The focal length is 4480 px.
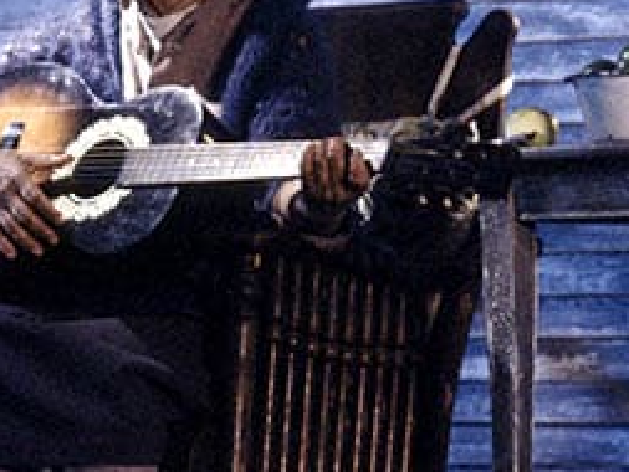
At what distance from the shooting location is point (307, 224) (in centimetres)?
726

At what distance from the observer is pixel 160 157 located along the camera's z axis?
7300mm

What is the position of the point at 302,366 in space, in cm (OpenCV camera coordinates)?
(-2, 21, 722)

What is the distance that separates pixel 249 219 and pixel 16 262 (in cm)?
40

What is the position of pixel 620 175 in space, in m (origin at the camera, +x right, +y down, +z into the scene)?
(0.45, -0.09, 6.52)

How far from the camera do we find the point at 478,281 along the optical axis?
7.70 m

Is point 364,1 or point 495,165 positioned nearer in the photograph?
point 495,165

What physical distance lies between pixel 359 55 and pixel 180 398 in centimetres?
136

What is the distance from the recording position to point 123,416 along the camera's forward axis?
7.00m

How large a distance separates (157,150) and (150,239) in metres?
0.15

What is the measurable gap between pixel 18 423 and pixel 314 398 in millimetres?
570

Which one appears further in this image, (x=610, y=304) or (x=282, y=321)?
(x=610, y=304)

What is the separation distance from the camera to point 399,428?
7613 mm

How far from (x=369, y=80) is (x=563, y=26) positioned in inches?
44.2

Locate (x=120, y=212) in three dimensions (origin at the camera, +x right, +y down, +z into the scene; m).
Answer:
(-0.32, -0.04, 7.36)

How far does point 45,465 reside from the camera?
690cm

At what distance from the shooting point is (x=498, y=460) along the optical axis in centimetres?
670

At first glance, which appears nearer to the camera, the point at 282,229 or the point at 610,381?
the point at 282,229

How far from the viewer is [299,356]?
23.6 ft

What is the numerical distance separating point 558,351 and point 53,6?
65.9 inches

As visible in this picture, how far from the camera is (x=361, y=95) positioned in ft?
27.4
